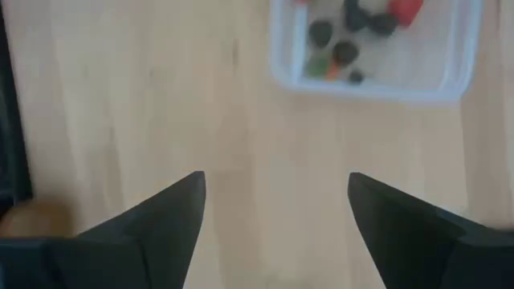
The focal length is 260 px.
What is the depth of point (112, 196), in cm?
27.8
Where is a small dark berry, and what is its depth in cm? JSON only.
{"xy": [382, 21], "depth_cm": 26.8}
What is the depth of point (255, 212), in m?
0.284
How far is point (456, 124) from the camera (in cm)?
28.4
